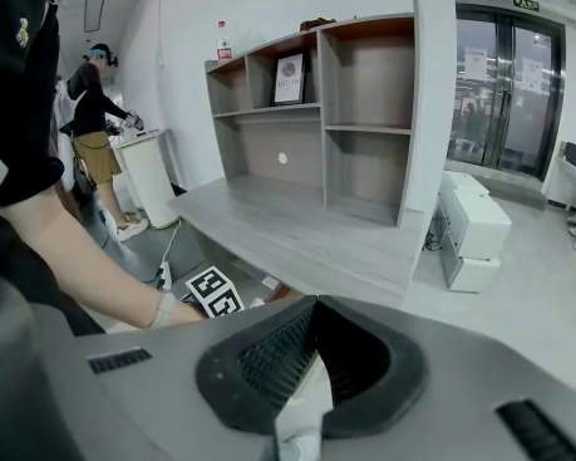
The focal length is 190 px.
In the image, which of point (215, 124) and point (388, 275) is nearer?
point (388, 275)

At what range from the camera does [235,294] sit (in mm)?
356

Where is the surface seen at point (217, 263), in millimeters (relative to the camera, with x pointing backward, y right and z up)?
(-1161, -431, -204)

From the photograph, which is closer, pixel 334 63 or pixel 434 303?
pixel 334 63

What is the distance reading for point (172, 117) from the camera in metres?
1.489

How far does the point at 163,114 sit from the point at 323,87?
6.463 ft

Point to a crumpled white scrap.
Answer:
(301, 410)

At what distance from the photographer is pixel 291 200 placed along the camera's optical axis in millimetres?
739

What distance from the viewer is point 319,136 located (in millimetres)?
665

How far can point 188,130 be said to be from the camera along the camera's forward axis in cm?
137.3

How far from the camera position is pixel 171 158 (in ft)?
6.475

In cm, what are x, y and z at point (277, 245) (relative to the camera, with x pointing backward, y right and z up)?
(-52.8, -2.8, -4.2)

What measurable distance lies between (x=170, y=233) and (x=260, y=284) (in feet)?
2.982

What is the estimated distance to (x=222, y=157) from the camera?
962mm

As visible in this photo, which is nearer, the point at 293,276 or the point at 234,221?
the point at 293,276

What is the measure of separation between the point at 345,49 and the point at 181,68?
4.442 feet

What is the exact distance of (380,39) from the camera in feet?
1.125

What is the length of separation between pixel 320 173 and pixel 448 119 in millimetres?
509
